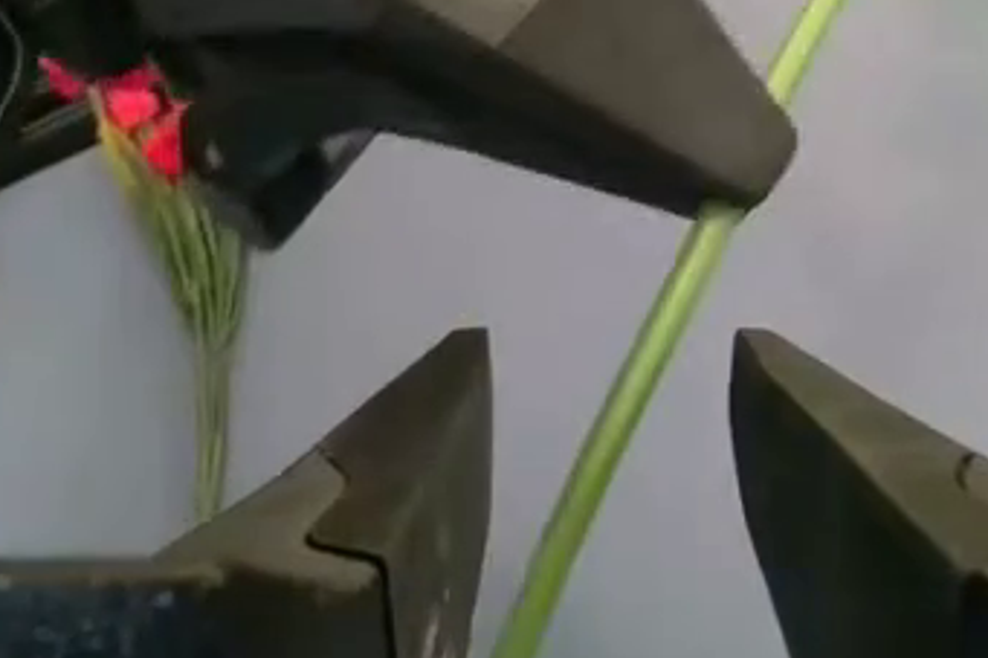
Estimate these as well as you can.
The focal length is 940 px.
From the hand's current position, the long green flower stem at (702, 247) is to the right.
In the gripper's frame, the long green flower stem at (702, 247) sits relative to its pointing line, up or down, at 1 cm up.
